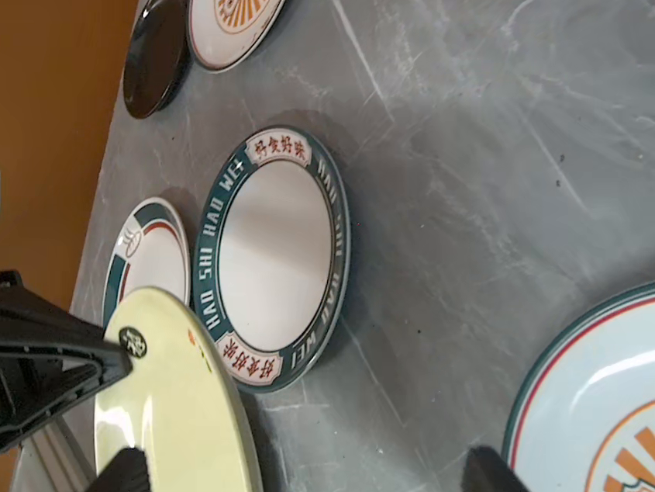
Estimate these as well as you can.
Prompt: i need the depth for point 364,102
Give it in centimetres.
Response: 35.2

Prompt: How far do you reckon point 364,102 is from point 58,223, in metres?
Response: 0.529

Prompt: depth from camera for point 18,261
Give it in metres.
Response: 0.679

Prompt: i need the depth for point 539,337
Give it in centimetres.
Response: 25.9

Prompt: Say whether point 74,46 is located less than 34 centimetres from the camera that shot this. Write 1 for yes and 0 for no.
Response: 0

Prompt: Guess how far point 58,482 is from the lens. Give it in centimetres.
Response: 65.1

